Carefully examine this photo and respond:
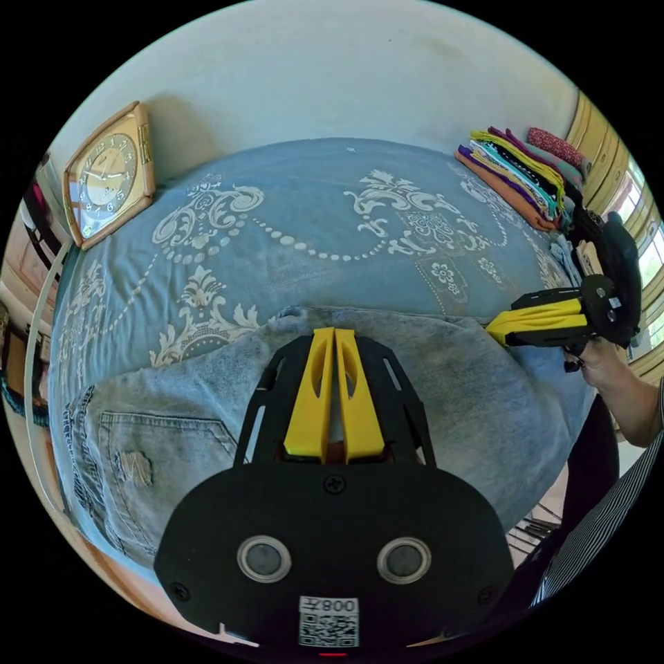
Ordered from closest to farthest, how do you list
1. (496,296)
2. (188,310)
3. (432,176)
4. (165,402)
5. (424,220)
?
1. (165,402)
2. (188,310)
3. (496,296)
4. (424,220)
5. (432,176)

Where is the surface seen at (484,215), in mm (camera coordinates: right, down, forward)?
(461, -381, 417)

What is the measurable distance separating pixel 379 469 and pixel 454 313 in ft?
1.005

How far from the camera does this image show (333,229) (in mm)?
328

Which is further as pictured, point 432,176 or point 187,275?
point 432,176

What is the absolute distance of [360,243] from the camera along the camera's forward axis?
1.050 feet

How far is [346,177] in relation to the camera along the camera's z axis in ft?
1.307

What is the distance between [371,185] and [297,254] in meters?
0.304

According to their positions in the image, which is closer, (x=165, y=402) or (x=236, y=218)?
(x=165, y=402)

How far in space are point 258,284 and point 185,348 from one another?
15.0 cm

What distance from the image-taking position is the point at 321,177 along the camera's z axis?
15.43 inches

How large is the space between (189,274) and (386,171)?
1.888 ft

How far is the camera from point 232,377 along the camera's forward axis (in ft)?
0.603

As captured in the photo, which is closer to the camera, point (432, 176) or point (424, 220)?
point (424, 220)

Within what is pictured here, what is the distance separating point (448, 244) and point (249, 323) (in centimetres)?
41.2

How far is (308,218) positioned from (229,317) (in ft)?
0.784

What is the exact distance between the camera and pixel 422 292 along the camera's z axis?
0.293 m

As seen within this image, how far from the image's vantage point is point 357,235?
32.7 cm

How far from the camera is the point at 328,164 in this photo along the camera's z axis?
16.51 inches

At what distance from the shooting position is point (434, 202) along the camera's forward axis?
39.8 cm

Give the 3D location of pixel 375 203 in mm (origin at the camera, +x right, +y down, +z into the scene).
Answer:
(90, -304, 367)

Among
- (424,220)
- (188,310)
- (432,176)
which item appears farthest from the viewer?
(432,176)

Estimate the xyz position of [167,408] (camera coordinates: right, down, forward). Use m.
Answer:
(-0.209, 0.087, 0.178)
